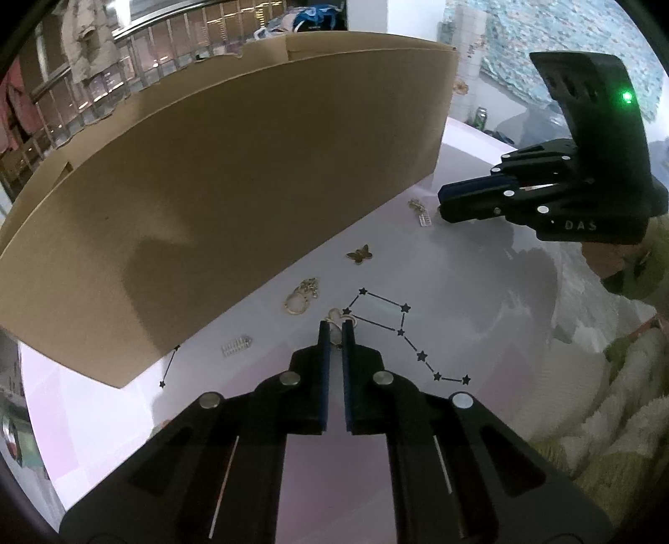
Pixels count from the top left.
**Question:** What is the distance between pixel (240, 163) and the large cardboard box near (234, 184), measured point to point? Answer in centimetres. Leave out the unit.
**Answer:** 0.9

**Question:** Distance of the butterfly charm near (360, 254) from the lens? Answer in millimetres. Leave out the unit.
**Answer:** 160

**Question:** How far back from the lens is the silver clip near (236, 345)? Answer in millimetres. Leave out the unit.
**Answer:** 129

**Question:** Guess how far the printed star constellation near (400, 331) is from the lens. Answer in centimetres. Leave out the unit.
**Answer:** 13.1

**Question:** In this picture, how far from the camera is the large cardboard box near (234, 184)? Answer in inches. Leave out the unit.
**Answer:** 3.6

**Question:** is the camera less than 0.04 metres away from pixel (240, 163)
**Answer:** no

